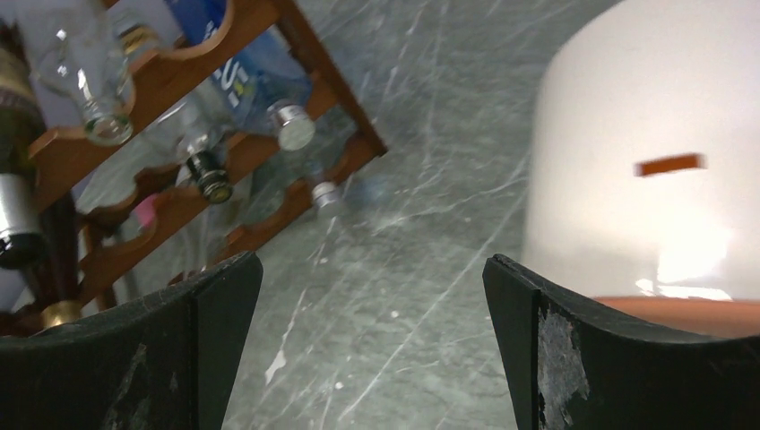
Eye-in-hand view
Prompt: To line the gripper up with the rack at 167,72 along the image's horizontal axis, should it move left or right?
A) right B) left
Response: B)

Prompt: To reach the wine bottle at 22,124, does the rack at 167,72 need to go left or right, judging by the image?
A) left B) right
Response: A)

